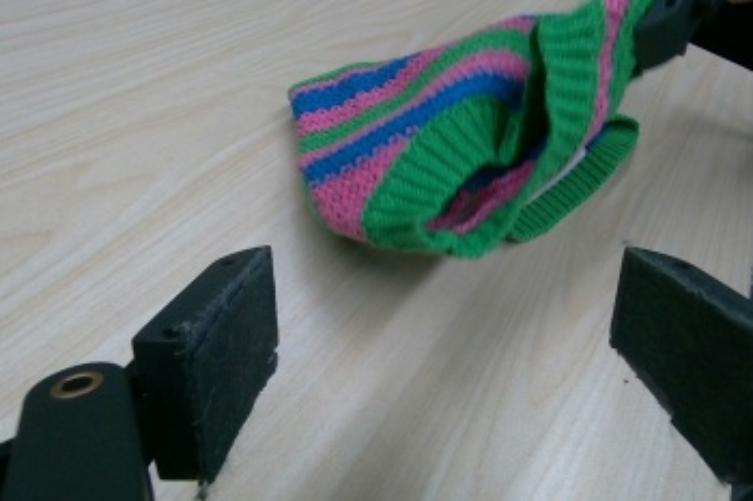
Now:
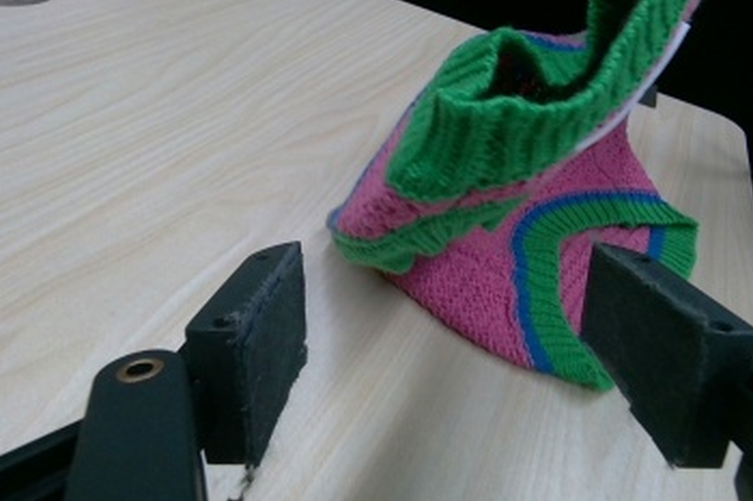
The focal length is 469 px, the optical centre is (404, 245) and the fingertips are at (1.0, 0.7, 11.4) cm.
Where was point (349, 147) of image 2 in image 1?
[381, 55]
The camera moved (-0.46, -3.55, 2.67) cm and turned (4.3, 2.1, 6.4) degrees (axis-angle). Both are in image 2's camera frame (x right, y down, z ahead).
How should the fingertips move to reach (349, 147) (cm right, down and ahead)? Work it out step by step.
Same point in image 1: (381, 55)
Lens distortion: small
With the camera's turn undone = (381, 55) rotated by (-4.3, -2.1, -6.4) degrees = (346, 99)
Disparity in y = 99 - 147 = -48 px
Pixels from centre = 99 - 245 = -146 px
Depth = (focal length · move down - pixels from centre · move ahead) / disparity = (469 · (-3.55) - (-146) · 2.67) / (-48) = (-1664.95 - (-389.82)) / (-48) = -1275.13 / (-48) = 26.6 cm
Right of the camera = (x - centre x) · depth / focal length = (349 - 404) · 26.6 / 469 = -3.1 cm
Down from the camera = (y - centre y) · depth / focal length = (147 - 245) · 26.6 / 469 = -5.6 cm
From the fingertips = (right, down, depth) - fingertips = (-3.1, -5.6, 26.6) - (1.0, 0.7, 11.4) = (-4.1, -6.3, 15.2) cm
If I closed now, would that point be between the fingertips? no
